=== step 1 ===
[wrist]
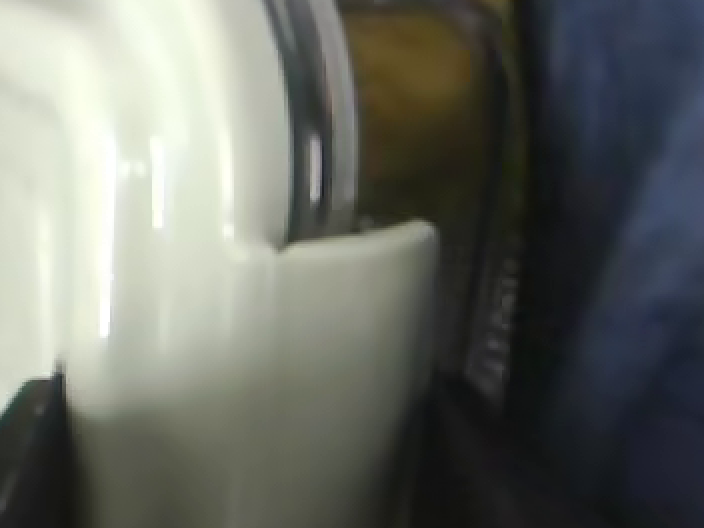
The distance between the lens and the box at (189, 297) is 8.6 cm.
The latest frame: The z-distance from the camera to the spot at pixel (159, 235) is 8.5 cm.
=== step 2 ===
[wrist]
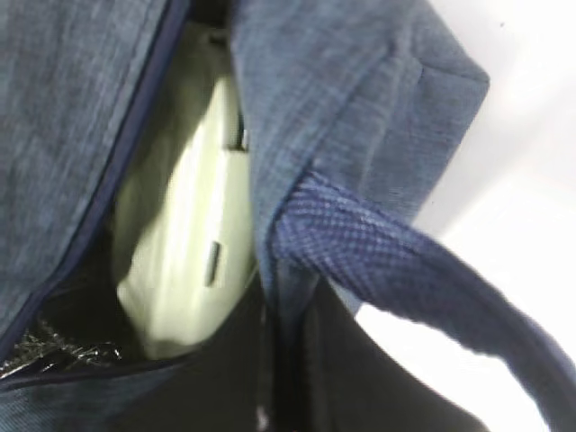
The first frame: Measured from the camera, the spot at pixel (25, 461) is 9.2 cm away.
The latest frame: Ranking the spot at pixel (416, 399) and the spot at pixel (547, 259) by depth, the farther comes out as the spot at pixel (547, 259).
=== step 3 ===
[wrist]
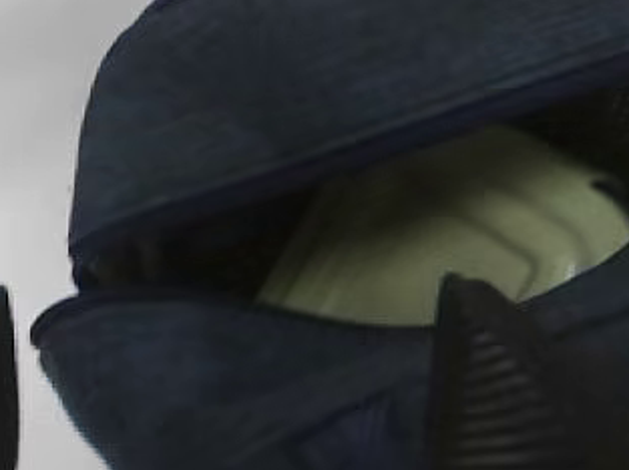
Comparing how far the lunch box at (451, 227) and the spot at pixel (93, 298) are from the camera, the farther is the lunch box at (451, 227).
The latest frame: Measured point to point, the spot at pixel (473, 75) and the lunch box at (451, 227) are 8.2 cm apart.
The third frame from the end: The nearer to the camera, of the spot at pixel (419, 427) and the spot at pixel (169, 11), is the spot at pixel (169, 11).
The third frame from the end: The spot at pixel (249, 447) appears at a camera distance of 9.0 cm.
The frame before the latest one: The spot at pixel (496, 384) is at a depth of 23.1 cm.
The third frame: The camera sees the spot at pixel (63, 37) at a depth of 48.6 cm.
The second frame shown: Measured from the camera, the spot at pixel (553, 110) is 22.5 cm away.
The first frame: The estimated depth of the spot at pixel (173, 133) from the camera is 8.4 cm.
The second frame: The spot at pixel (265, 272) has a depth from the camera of 10.0 cm.
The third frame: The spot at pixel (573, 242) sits 24.2 cm from the camera.
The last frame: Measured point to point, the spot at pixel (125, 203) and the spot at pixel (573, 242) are 11.2 cm apart.
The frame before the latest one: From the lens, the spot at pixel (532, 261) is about 22.6 cm away.
